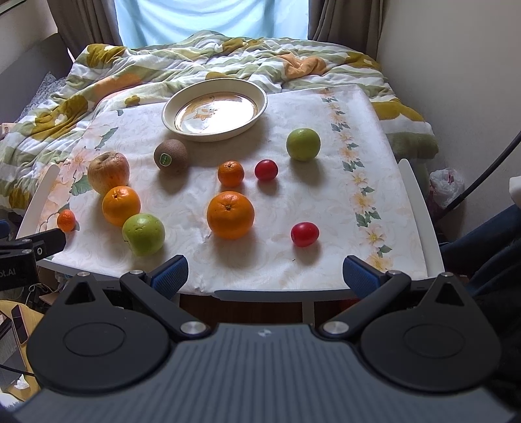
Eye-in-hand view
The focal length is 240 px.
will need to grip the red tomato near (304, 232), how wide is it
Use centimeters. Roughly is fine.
3

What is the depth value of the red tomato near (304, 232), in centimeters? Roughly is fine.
28

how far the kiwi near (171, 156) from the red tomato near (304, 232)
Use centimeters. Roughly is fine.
22

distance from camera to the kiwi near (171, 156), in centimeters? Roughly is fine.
33

